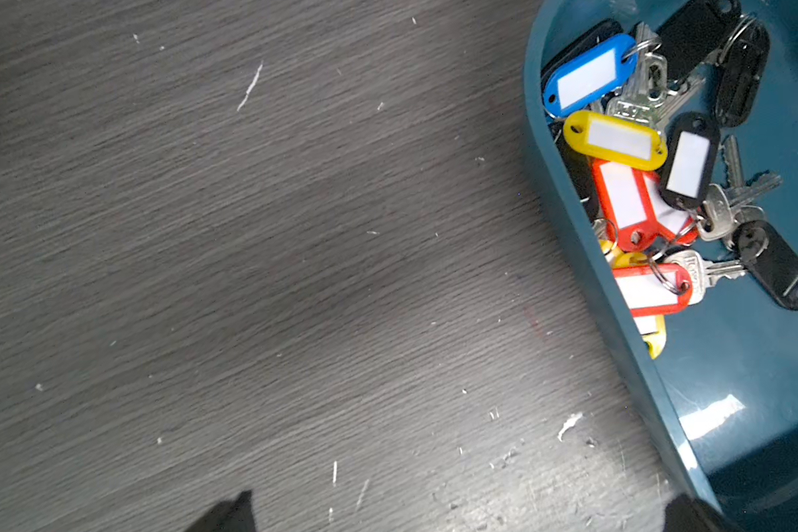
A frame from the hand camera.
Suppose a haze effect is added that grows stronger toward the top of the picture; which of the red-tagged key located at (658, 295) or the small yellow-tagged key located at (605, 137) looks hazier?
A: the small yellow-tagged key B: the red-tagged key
A: the small yellow-tagged key
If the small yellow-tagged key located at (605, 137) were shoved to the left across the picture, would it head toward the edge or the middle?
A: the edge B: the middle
B: the middle
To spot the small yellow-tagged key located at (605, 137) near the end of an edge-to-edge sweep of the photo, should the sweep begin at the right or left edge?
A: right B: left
B: left
